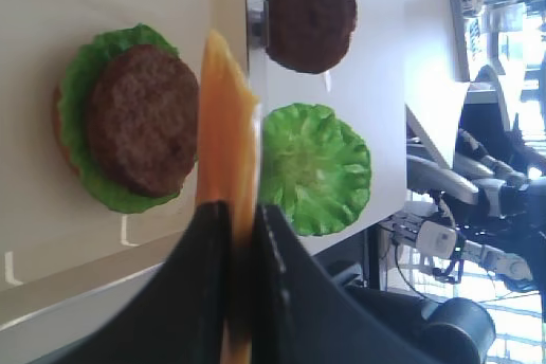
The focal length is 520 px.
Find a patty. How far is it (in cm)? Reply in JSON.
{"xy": [142, 110], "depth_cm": 30.6}
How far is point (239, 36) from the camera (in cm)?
43.0
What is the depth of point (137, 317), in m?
0.072
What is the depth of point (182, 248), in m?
0.094
